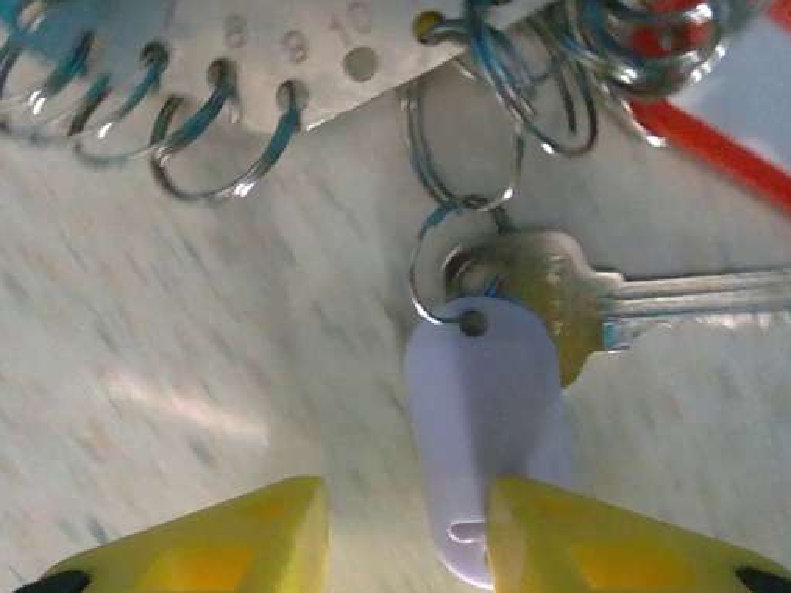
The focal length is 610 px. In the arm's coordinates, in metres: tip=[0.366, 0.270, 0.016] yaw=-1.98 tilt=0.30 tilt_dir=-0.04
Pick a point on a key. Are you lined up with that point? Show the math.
Key: pixel (595, 311)
Going straight down, the gripper lands at: (410, 491)
Error right in the image ≈ 0.026 m
Error up in the image ≈ 0.030 m
Image right, in the arm's axes = (cos(yaw), sin(yaw)) = (cos(-1.98), sin(-1.98)) = (-0.398, -0.917)
Image up, in the arm's axes = (-sin(yaw), cos(yaw)) = (0.917, -0.398)
Move = error right · image right + error up · image up = 0.026 · (-0.398, -0.917) + 0.030 · (0.917, -0.398) = (0.017, -0.036) m
New position = tip + move = (0.366, 0.270) + (0.017, -0.036) = (0.383, 0.234) m
Distance to move = √(0.017² + (-0.036)²) = 0.040 m
Lined up (within 0.02 m)? 0.040 ≥ 0.02, so no
